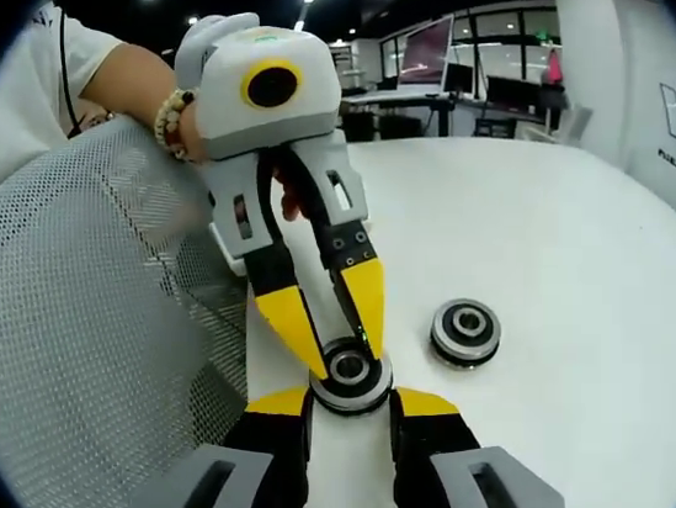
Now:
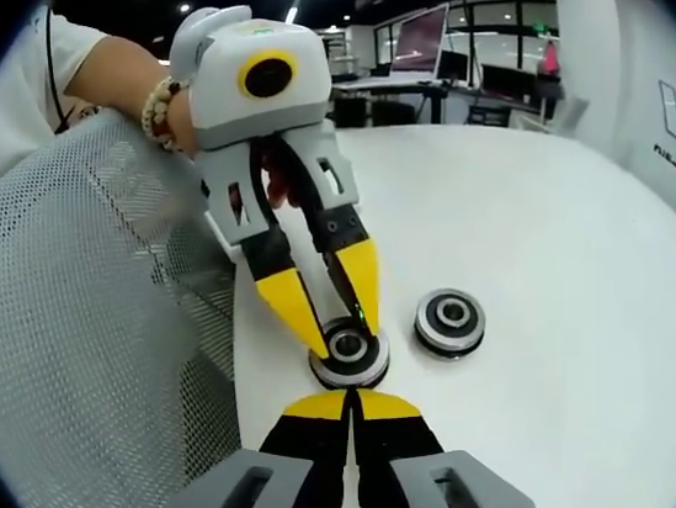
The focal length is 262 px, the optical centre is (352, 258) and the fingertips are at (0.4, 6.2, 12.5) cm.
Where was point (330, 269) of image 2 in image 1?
[336, 287]
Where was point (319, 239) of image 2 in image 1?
[325, 256]
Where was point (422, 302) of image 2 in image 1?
[439, 312]
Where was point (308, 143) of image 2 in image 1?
[317, 155]
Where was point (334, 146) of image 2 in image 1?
[344, 158]
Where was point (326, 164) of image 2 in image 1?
[336, 177]
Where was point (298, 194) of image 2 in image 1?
[308, 207]
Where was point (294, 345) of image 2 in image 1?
[296, 365]
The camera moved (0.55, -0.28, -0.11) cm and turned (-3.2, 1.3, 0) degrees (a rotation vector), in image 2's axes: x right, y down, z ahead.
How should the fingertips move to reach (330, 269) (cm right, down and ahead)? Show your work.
Same point in image 1: (336, 287)
Lens distortion: small
With the camera's turn undone = (336, 287) rotated by (3.2, -1.3, 0) degrees = (330, 272)
Disparity in y = 272 - 269 = 3 px, too small to triangulate
Depth by eye ≈ 14.4 cm
Right of the camera = (x - centre x) × depth / focal length = (330 - 352) × 14.4 / 262 = -1.2 cm
Down from the camera = (y - centre y) × depth / focal length = (269 - 258) × 14.4 / 262 = 0.6 cm
Offset = (right, down, depth) - fingertips = (-1.2, 0.6, 14.4) - (0.4, 6.2, 12.5) = (-1.6, -5.6, 1.9) cm
Between the fingers? no
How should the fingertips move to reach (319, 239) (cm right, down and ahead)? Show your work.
Same point in image 1: (325, 256)
Lens distortion: small
With the camera's turn undone = (325, 256) rotated by (3.2, -1.3, 0) degrees = (319, 241)
Disparity in y = 241 - 239 = 2 px, too small to triangulate
Depth by eye ≈ 13.6 cm
Right of the camera = (x - centre x) × depth / focal length = (319 - 352) × 13.6 / 262 = -1.7 cm
Down from the camera = (y - centre y) × depth / focal length = (239 - 258) × 13.6 / 262 = -1.0 cm
Offset = (right, down, depth) - fingertips = (-1.7, -1.0, 13.6) - (0.4, 6.2, 12.5) = (-2.1, -7.2, 1.1) cm
Between the fingers? no
